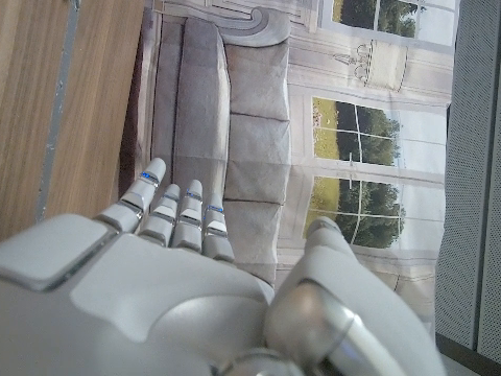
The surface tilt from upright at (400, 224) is 8 degrees.
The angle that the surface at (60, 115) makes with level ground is 0 degrees.
